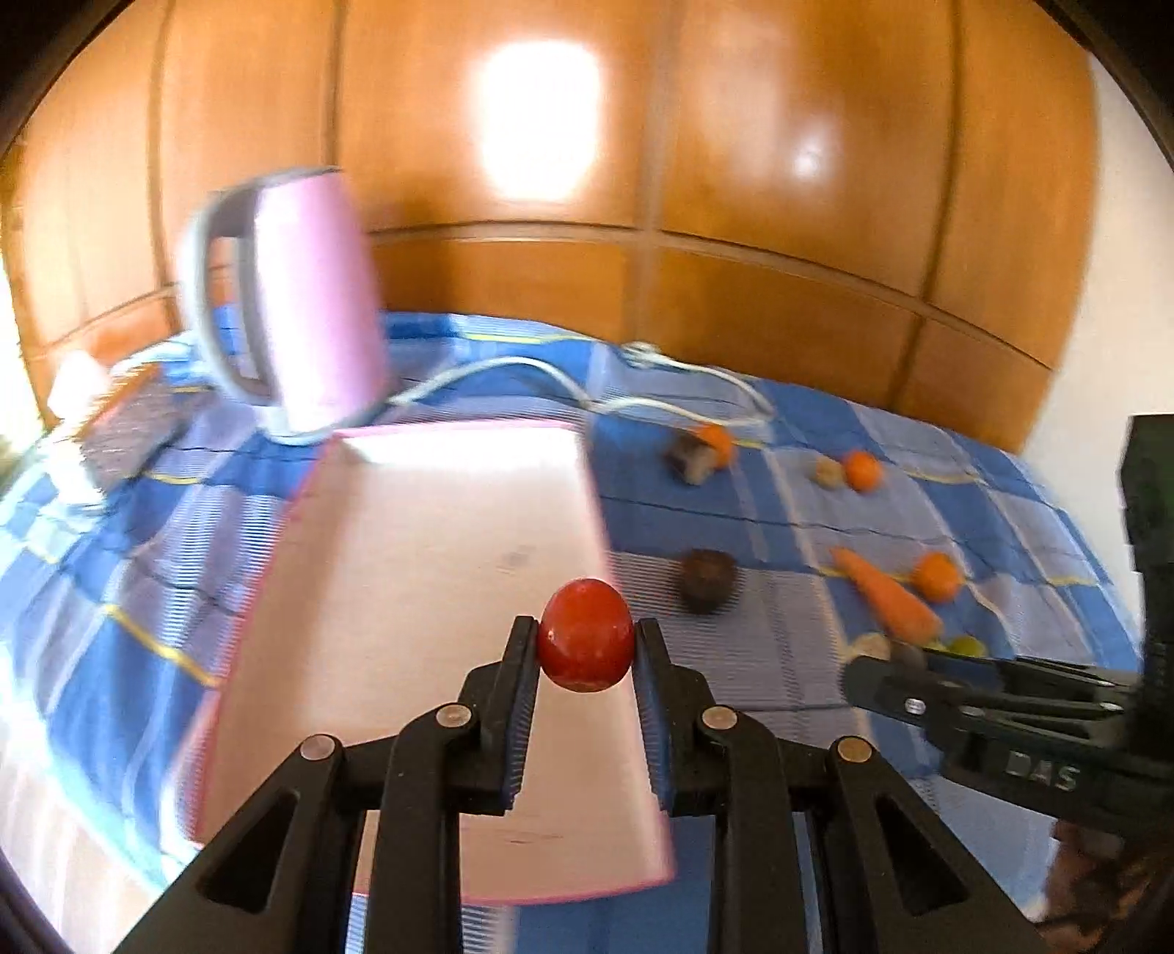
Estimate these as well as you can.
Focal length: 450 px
If a cord tied at the lens exactly reached the carrot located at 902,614, would it be too short for the red tomato located at 585,630?
No
Exchanging the carrot with the red tomato located at 585,630, does the red tomato located at 585,630 travel toward the image's left or right side?
Right
Suppose a toy car drives from the carrot straight to the photo's right side. Does it have to cross the middle of the photo?
No
